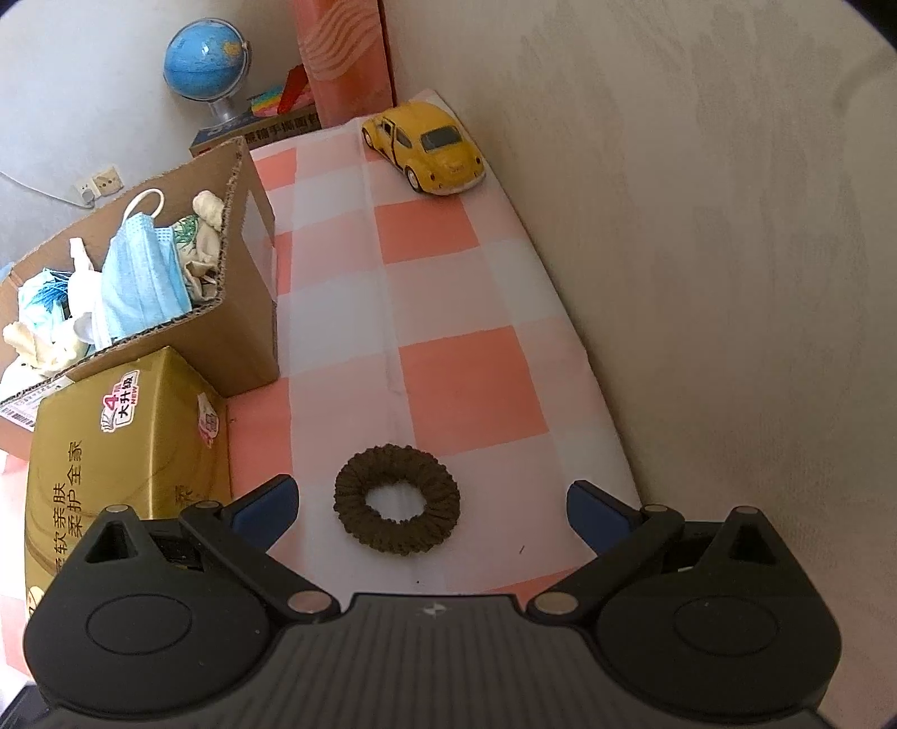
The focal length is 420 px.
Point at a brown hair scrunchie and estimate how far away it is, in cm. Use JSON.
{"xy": [384, 464], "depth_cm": 15.7}
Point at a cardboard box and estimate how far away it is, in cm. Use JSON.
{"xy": [259, 130], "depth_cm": 74.4}
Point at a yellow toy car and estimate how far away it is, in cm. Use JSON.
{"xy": [415, 135], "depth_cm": 23.0}
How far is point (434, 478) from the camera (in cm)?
15.2
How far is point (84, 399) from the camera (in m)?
0.129
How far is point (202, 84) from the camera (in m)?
0.634
